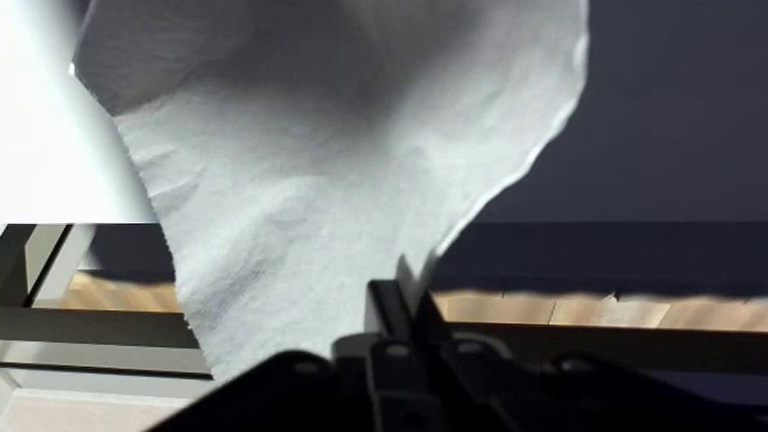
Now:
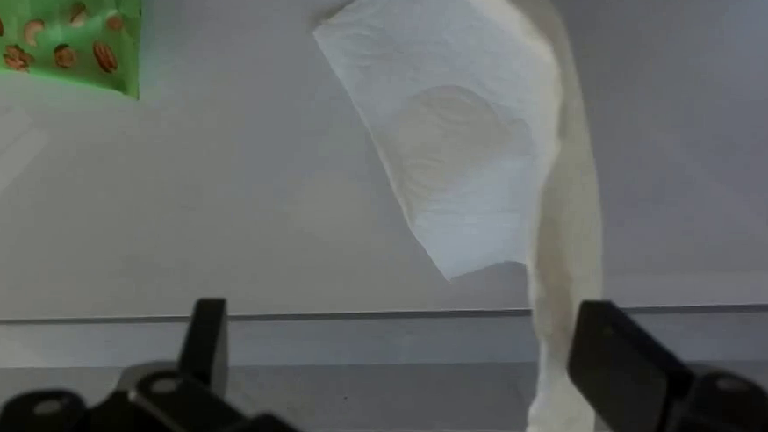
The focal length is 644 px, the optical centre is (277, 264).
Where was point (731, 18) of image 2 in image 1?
out of view
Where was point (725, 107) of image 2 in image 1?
out of view
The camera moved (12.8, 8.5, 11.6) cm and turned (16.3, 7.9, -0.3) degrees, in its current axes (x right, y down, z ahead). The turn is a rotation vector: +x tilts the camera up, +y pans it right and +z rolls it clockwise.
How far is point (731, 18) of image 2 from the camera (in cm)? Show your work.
In image 1: out of view, so can't triangulate
Estimated depth ~ 29.3 cm
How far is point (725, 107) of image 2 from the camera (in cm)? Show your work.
In image 1: out of view, so can't triangulate
Estimated depth ~ 31.6 cm
